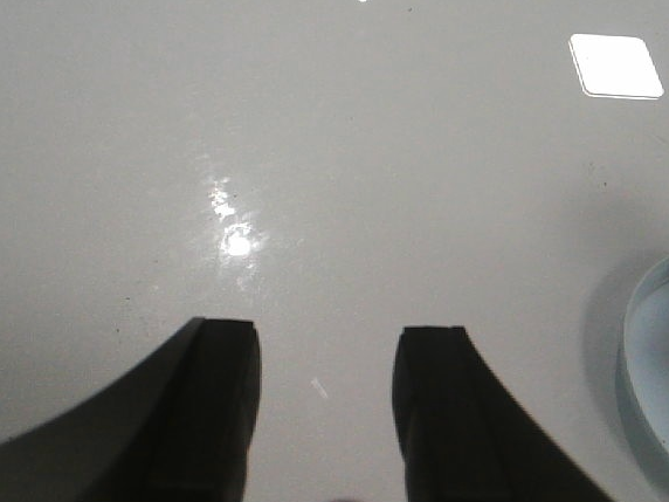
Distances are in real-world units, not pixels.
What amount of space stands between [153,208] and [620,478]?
1.091 ft

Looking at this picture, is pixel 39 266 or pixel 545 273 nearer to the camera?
pixel 39 266

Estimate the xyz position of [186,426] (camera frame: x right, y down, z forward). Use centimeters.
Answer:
(-2.1, 2.5, 8.4)

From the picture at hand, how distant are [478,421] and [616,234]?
1.250 ft

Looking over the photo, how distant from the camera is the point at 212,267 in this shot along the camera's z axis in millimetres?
376

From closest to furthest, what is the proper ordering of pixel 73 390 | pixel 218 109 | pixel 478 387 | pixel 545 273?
pixel 478 387, pixel 73 390, pixel 545 273, pixel 218 109

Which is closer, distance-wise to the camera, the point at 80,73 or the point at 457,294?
the point at 457,294

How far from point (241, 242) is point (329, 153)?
0.330 ft

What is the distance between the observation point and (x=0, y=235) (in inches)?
14.76

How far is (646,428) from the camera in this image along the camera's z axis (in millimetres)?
339

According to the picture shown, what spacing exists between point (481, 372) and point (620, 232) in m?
0.372

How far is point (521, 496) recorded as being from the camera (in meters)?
0.072

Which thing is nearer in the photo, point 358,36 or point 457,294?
point 457,294

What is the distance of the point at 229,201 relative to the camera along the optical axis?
15.85 inches

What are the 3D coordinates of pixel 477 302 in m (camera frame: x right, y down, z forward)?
(0.095, 0.034, 0.380)

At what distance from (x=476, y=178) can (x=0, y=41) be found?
15.51 inches

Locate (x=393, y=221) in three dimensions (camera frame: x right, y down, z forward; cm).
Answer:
(4.2, -2.1, 40.6)

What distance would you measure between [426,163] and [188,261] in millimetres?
191

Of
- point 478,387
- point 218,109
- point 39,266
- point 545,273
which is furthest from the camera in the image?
point 218,109

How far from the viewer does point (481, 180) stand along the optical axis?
1.417 feet

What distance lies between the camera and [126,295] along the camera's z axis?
362 mm

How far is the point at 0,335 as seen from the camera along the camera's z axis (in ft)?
1.124

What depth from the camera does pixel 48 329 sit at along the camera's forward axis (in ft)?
1.137
